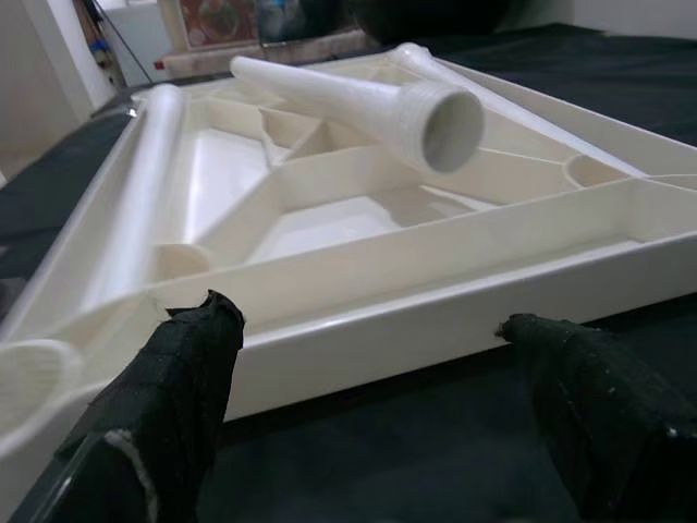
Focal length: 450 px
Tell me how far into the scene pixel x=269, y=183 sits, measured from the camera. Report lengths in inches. around 9.8 inches
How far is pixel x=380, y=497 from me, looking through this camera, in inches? around 5.1 inches
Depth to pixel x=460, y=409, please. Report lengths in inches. around 5.9 inches
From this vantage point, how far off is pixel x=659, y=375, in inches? around 2.7 inches
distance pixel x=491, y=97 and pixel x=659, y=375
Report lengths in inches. around 10.8 inches
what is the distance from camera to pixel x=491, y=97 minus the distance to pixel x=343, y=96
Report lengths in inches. around 1.6 inches
